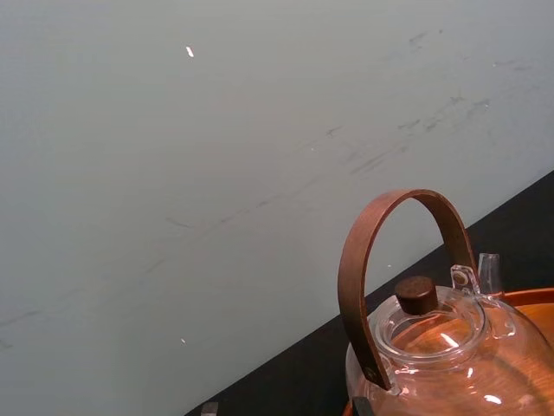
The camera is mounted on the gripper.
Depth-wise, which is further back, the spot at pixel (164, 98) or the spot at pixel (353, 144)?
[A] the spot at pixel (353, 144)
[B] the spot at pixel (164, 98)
A
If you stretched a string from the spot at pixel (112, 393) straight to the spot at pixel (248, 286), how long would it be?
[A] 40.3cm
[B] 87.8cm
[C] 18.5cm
C
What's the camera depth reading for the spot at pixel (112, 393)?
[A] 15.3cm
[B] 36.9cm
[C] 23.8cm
B
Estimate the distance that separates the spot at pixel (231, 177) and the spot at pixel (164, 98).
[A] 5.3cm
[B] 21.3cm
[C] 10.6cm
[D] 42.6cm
C
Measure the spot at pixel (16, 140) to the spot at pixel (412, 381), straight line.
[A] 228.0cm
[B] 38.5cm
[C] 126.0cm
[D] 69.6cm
B
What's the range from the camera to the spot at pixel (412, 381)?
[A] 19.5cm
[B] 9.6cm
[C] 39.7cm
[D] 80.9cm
A
